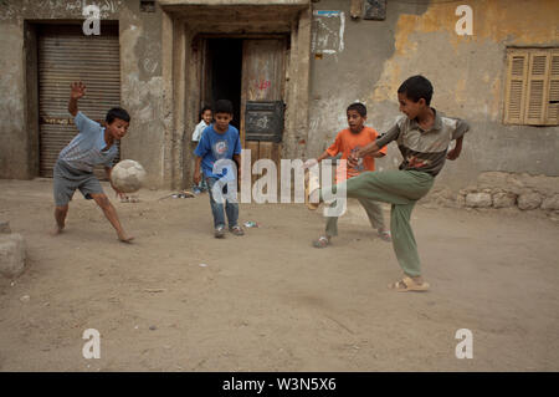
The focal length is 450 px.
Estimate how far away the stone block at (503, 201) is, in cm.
662.9
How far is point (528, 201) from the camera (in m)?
6.492
